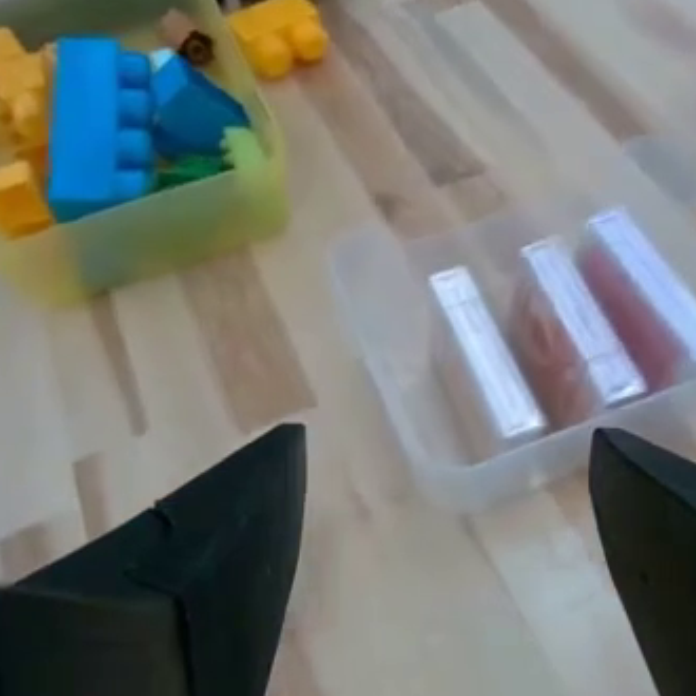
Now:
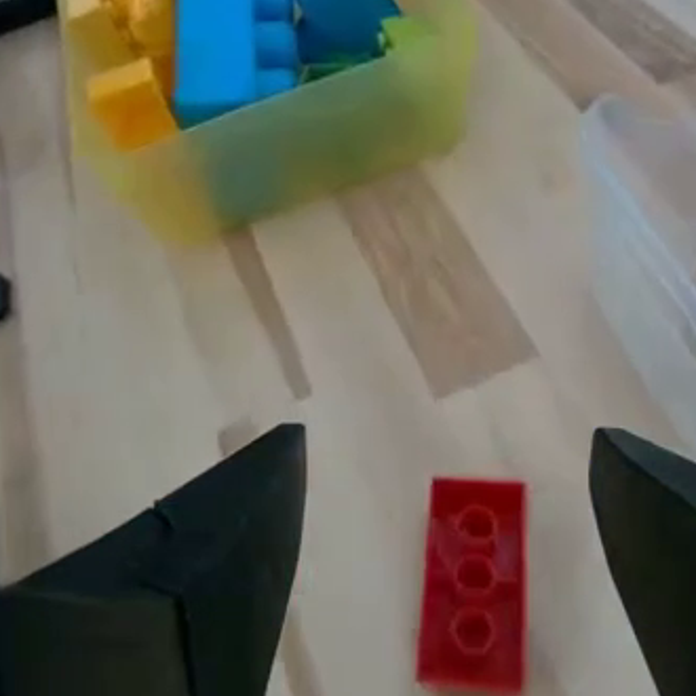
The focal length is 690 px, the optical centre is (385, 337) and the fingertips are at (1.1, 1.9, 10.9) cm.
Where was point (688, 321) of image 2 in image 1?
[384, 395]
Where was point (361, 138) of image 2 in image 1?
[202, 231]
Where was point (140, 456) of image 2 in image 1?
[11, 480]
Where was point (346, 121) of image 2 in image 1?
[190, 220]
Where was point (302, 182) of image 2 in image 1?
[153, 262]
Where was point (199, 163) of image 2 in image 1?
[68, 250]
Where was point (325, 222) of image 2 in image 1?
[169, 293]
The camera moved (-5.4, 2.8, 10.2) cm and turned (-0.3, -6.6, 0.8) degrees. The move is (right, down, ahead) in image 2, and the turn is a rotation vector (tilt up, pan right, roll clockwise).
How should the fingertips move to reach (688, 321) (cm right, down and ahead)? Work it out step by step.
In image 1: (384, 395)
Lens distortion: small
Without the rotation = (384, 395) rotated by (0.3, 6.6, -0.8) degrees = (465, 391)
Parallax in x = 465 - 688 = -223 px
Pixels from centre = 465 - 385 = 80 px
Depth = (focal length · move right - pixels from centre · move ahead) / parallax = (690 · (-5.4) - 80 · 10.2) / (-223) = (-3726 - 816) / (-223) = -4542 / (-223) = 20.4 cm
Right of the camera = (x - centre x) · depth / focal length = (688 - 385) · 20.4 / 690 = 9.0 cm
Down from the camera = (y - centre y) · depth / focal length = (321 - 337) · 20.4 / 690 = -0.5 cm
From the fingertips = (right, down, depth) - fingertips = (9.0, -0.5, 20.4) - (1.1, 1.9, 10.9) = (7.9, -2.4, 9.5) cm
Between the fingers? no
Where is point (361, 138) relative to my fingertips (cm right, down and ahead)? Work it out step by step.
In image 1: (202, 231)
Lens distortion: small
Without the rotation = (202, 231) rotated by (0.3, 6.6, -0.8) degrees = (283, 232)
Parallax in y = 232 - 138 = 94 px
Pixels from centre = 232 - 337 = -105 px
Depth = (focal length · move down - pixels from centre · move ahead) / parallax = (690 · 2.8 - (-105) · 10.2) / 94 = (1932 - (-1071)) / 94 = 3003 / 94 = 31.9 cm
Right of the camera = (x - centre x) · depth / focal length = (361 - 385) · 31.9 / 690 = -1.1 cm
Down from the camera = (y - centre y) · depth / focal length = (138 - 337) · 31.9 / 690 = -9.2 cm
From the fingertips = (right, down, depth) - fingertips = (-1.1, -9.2, 31.9) - (1.1, 1.9, 10.9) = (-2.2, -11.1, 21.0) cm
Between the fingers? no
